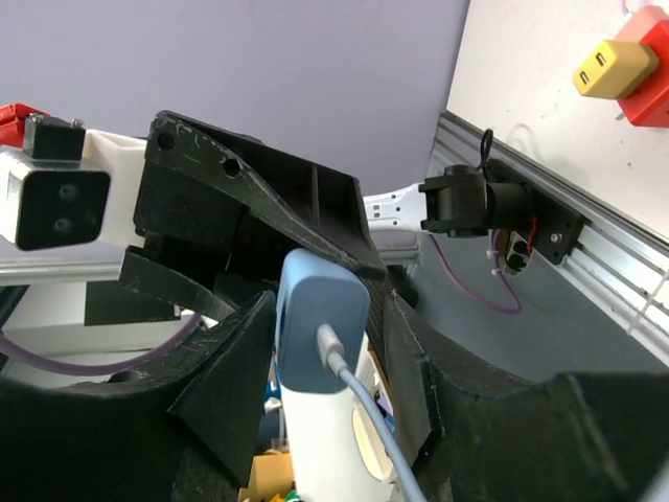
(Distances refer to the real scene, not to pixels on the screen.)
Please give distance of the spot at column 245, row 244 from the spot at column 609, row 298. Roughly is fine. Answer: 41cm
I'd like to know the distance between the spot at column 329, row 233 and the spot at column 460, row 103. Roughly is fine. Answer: 64cm
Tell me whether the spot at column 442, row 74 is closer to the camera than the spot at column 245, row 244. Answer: no
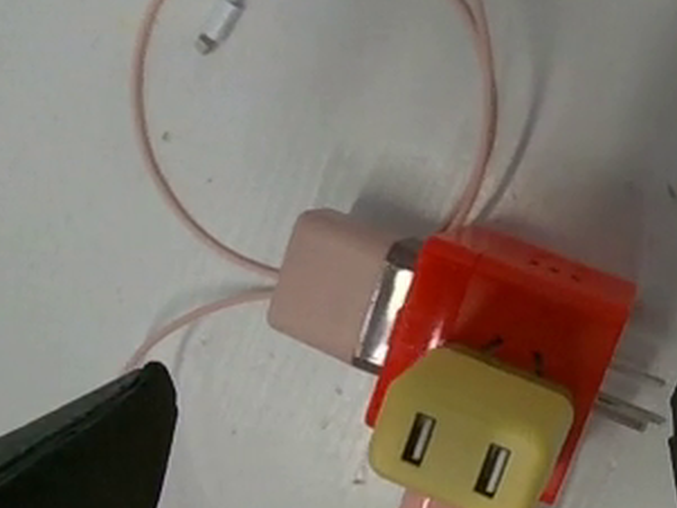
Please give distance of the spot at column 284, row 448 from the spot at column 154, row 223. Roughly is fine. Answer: 10cm
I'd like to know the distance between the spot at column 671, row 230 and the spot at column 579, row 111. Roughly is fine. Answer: 5cm
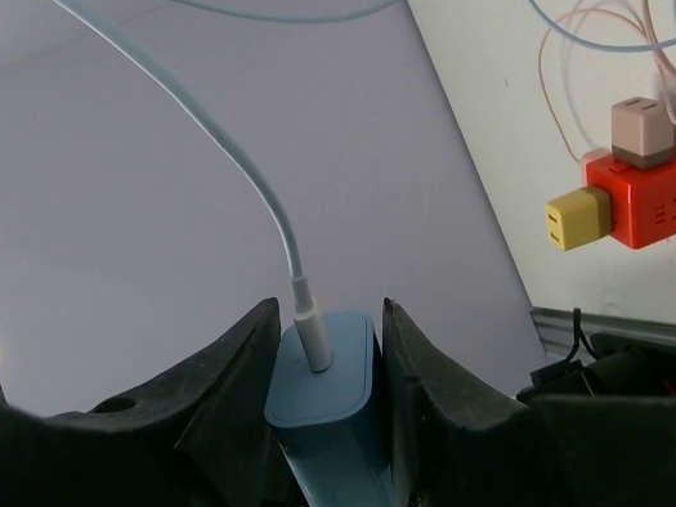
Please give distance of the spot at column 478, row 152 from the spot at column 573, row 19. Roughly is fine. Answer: 36cm
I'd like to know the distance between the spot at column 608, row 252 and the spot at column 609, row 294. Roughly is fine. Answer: 6cm
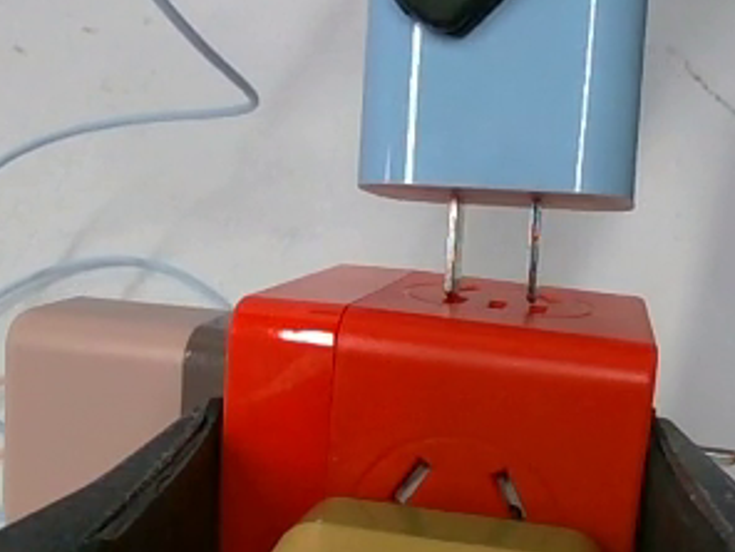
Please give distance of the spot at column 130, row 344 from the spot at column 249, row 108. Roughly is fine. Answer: 31cm
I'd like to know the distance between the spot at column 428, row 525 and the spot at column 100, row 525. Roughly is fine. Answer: 4cm
